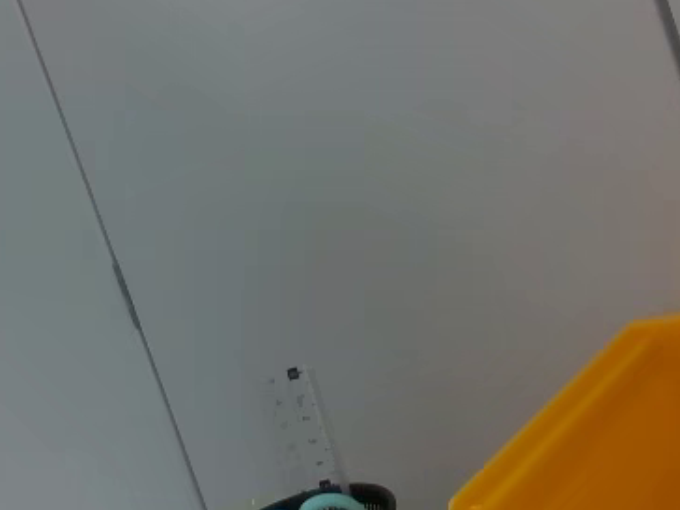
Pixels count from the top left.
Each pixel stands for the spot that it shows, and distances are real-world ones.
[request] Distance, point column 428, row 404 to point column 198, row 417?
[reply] ~18.3 cm
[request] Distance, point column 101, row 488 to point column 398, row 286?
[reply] ~33.3 cm
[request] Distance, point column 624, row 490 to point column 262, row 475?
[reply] ~31.7 cm
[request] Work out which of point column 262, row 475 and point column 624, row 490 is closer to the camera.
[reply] point column 624, row 490
